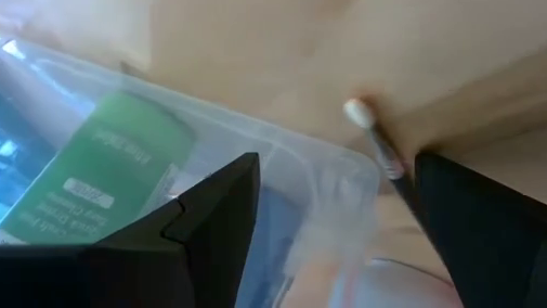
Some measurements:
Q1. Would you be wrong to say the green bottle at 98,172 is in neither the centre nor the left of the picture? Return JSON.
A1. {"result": "yes"}

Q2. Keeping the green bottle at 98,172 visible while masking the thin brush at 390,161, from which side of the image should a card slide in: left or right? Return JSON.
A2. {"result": "right"}

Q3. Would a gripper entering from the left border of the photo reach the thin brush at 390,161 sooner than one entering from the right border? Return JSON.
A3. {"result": "no"}

